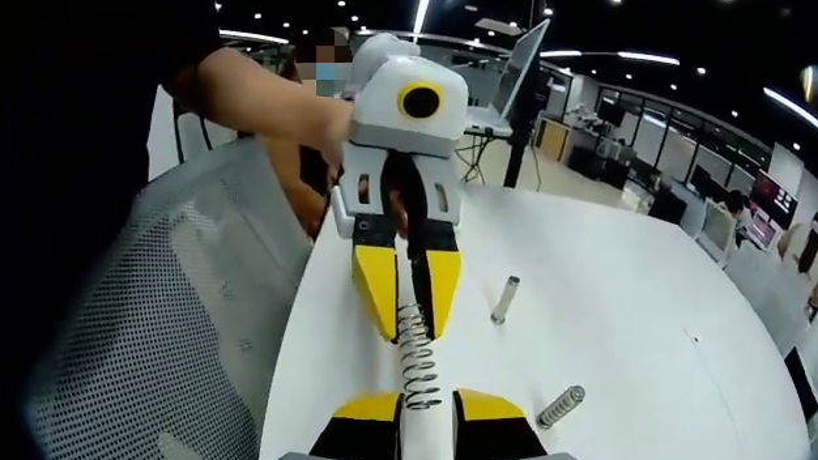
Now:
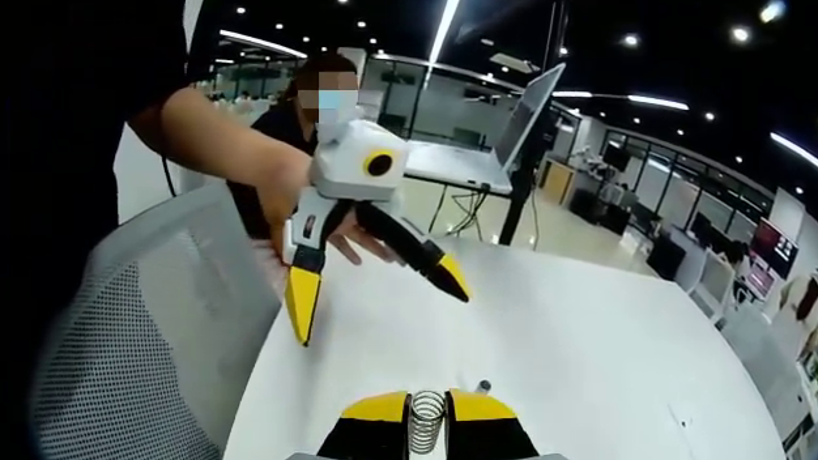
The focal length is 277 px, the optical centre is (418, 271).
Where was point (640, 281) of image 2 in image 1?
[646, 222]
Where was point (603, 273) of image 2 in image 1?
[605, 213]
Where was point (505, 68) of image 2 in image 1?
[491, 32]
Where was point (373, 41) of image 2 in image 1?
[354, 18]
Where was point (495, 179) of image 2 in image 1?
[496, 124]
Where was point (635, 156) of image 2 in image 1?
[630, 111]
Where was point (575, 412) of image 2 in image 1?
[596, 322]
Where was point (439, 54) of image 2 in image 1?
[423, 24]
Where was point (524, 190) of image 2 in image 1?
[524, 136]
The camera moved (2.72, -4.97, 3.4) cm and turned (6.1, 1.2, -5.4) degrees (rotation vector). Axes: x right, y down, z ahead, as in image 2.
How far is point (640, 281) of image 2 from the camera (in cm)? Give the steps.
In image 1: (646, 222)
Lens distortion: too large to triangulate
Estimated depth ≈ 64.9 cm
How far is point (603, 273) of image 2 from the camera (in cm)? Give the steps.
In image 1: (605, 213)
Lens distortion: too large to triangulate
Estimated depth ≈ 62.0 cm
